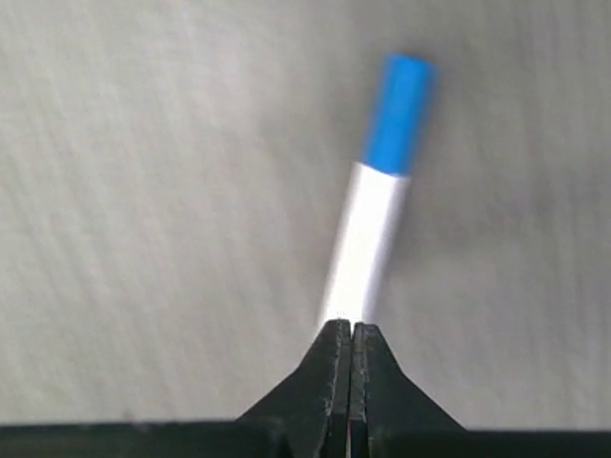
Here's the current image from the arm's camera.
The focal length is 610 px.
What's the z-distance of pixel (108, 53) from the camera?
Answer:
about 16.8 centimetres
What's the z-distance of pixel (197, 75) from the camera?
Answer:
about 16.9 centimetres
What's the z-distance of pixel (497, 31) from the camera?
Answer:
about 16.1 centimetres
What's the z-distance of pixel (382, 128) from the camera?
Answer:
about 16.3 centimetres
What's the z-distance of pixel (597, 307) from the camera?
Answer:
about 18.6 centimetres
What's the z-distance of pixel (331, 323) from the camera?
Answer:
about 14.1 centimetres
